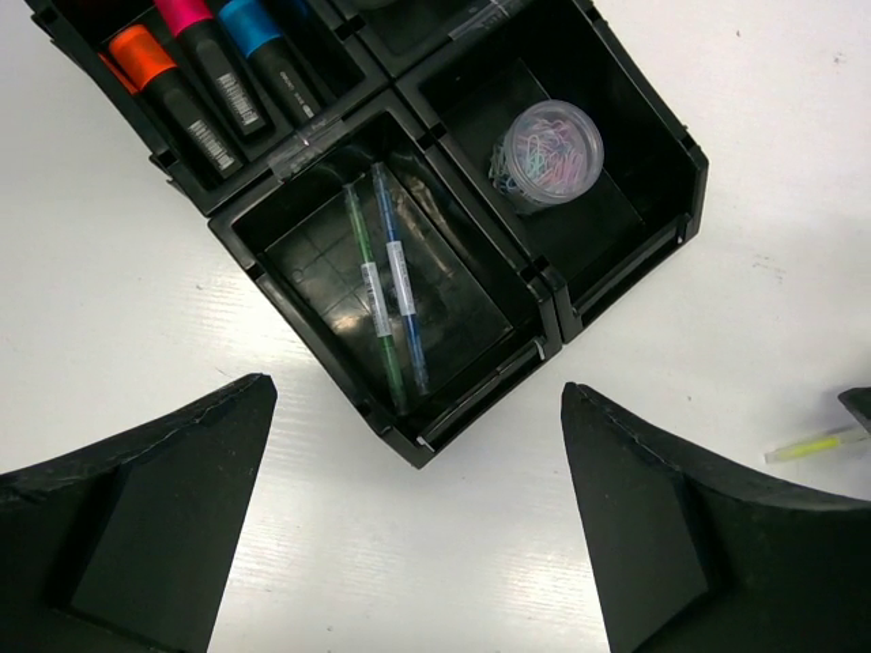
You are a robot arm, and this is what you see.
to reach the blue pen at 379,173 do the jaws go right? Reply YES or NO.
NO.
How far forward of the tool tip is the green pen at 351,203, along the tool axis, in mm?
Moving straight along its axis, the tool tip reaches the level of the green pen at 351,203 after 201 mm.
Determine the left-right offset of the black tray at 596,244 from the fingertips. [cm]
Taken left-right from the claw, the black tray at 596,244 is located 11.7 cm right.
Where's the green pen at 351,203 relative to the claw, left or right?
Relative to the end effector, the green pen at 351,203 falls on the left.
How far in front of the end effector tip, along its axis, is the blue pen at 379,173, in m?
Looking down the gripper's axis, the fingertips are behind the blue pen at 379,173 by 0.219 m.
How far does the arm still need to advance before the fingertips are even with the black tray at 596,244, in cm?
Along the gripper's pointing direction, the black tray at 596,244 lies ahead of the fingertips by 20.2 cm.
